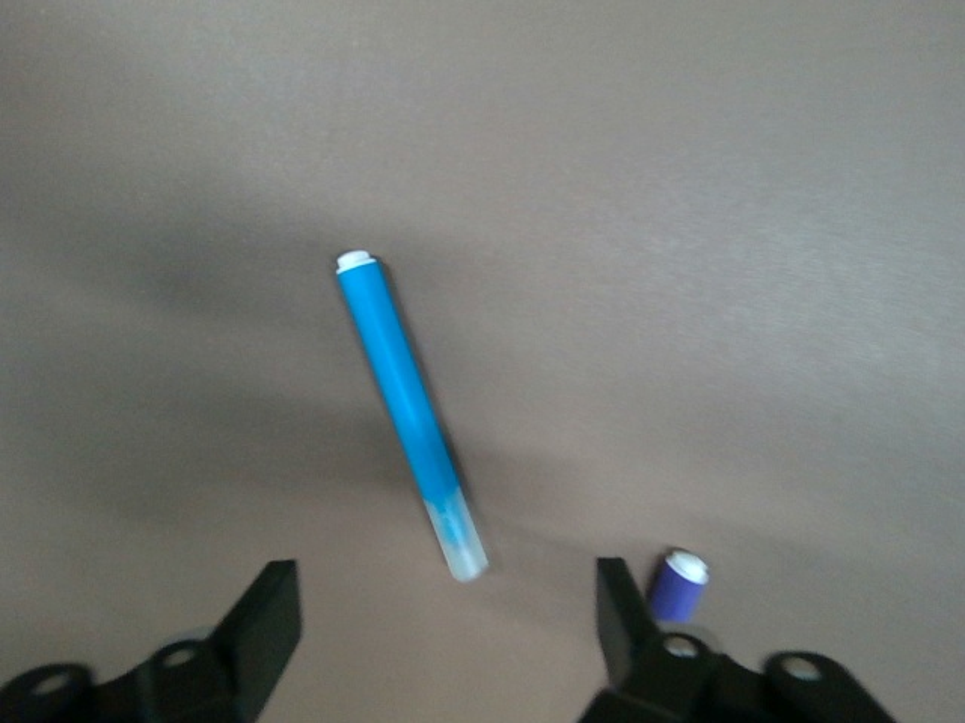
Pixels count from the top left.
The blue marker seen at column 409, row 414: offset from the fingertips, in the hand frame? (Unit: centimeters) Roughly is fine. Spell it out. two centimetres left, three centimetres up and six centimetres forward
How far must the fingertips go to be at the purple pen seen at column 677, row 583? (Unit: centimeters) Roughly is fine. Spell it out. ten centimetres
